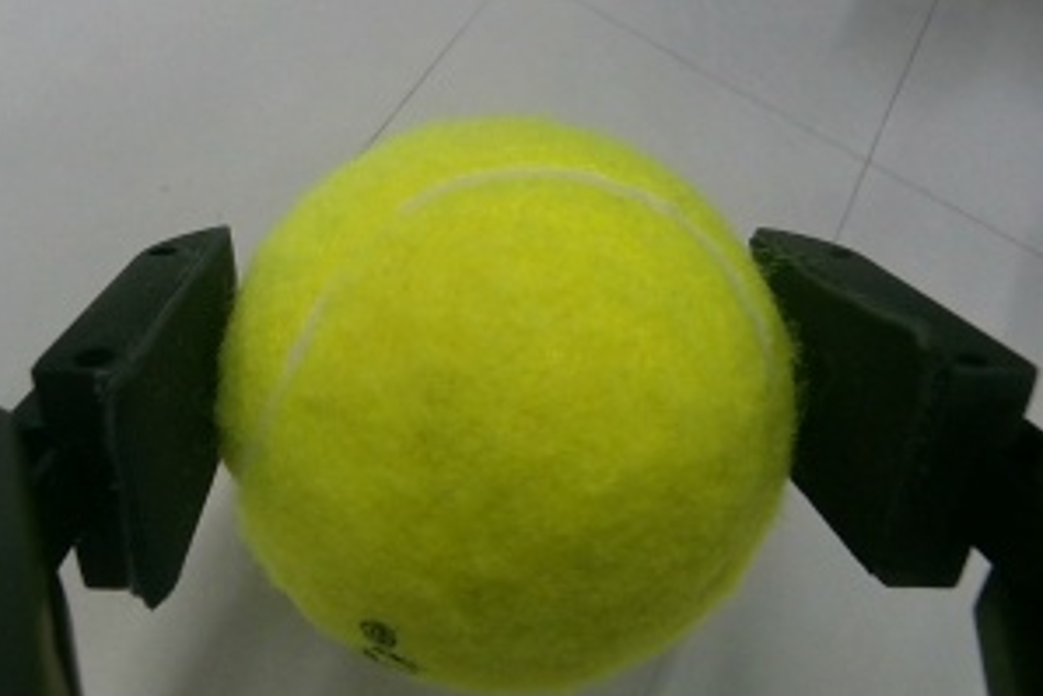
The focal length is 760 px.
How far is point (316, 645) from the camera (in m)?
0.115
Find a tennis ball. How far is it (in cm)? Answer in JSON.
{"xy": [505, 361], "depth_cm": 5.6}
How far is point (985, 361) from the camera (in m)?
0.073
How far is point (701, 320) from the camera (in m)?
0.060
